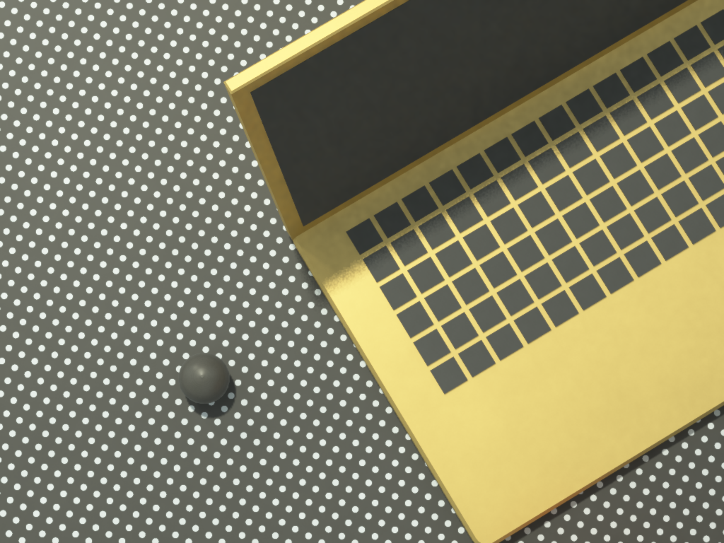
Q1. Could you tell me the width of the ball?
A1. about 0.029 metres

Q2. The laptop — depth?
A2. about 1.049 metres

